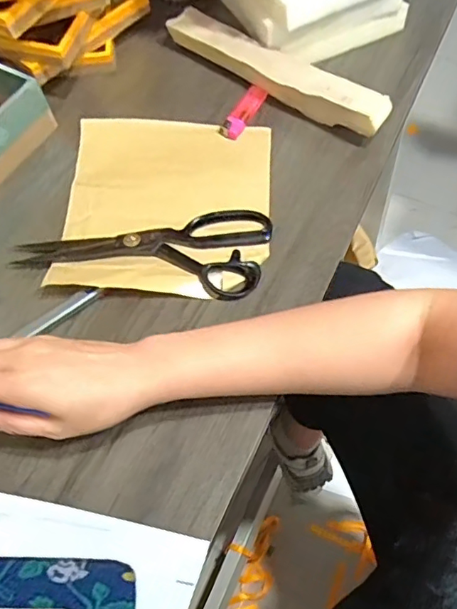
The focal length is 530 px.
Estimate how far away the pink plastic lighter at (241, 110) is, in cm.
58.6
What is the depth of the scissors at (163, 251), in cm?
51.1
